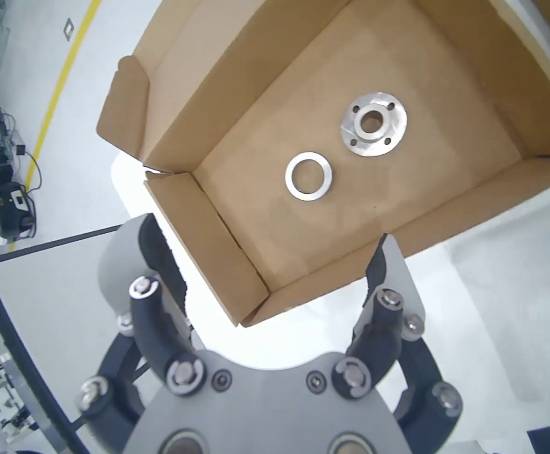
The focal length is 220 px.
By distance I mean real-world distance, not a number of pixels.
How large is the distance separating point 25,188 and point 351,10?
367.1cm

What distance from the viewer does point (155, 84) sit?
33.6cm

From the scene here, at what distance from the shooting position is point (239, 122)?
0.267m

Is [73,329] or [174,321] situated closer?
[174,321]

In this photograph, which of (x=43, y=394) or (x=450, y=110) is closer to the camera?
(x=450, y=110)

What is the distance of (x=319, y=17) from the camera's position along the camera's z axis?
7.68 inches

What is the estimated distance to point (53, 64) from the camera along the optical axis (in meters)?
1.595

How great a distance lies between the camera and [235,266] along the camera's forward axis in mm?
285

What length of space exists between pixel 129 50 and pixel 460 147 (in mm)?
1769

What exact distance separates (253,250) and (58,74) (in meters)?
2.498

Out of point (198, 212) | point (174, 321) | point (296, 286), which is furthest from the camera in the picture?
point (198, 212)

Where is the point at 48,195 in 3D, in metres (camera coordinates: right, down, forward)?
(-2.335, -0.325, 2.101)

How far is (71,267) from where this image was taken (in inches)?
19.58

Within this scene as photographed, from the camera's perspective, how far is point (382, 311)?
7.9cm

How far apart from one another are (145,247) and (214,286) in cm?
17.4

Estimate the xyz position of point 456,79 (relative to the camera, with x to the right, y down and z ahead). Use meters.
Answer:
(0.150, -0.121, 0.174)

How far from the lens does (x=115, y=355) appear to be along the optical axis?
0.076 meters

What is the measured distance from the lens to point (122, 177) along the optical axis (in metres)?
0.386

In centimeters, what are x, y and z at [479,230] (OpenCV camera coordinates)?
(18.4, 0.3, 19.5)

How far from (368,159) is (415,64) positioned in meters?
0.087

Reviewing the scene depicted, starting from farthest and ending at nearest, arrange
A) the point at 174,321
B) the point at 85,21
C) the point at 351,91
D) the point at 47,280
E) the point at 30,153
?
the point at 30,153, the point at 85,21, the point at 47,280, the point at 351,91, the point at 174,321

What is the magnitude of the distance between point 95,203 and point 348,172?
216.9cm

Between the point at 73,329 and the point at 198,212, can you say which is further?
the point at 73,329
